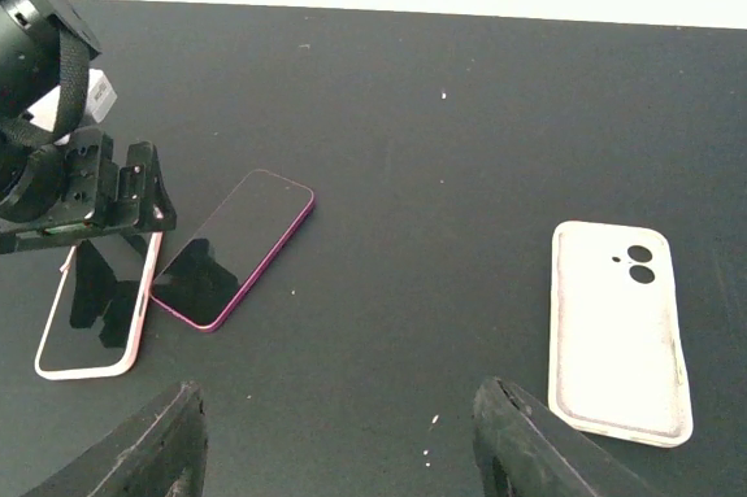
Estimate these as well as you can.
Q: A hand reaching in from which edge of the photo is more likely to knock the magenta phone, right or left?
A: Left.
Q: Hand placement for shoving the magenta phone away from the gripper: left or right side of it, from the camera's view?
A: Right.
